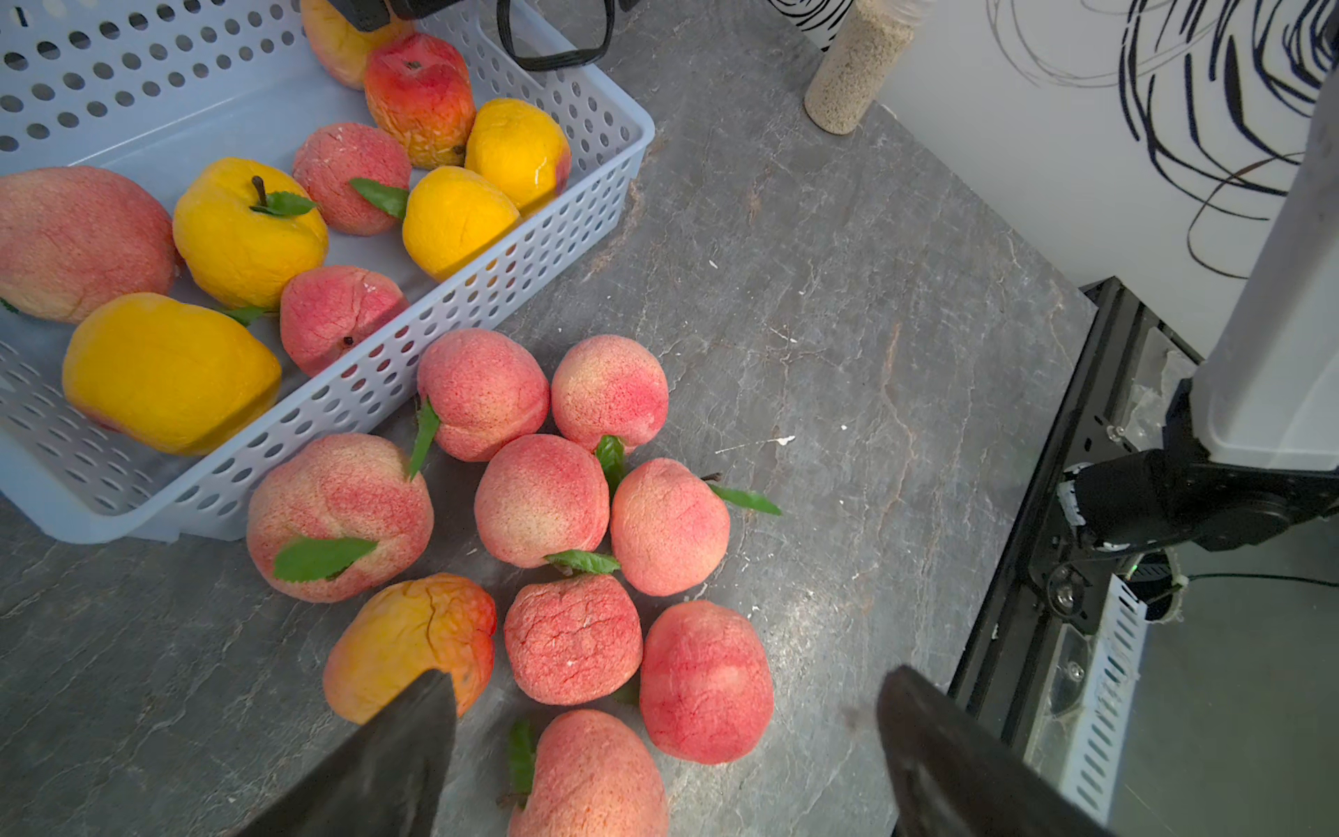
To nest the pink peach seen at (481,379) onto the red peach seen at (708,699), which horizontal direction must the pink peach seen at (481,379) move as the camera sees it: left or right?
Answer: right
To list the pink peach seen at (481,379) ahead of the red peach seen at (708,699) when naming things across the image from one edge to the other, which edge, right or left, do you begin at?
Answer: left
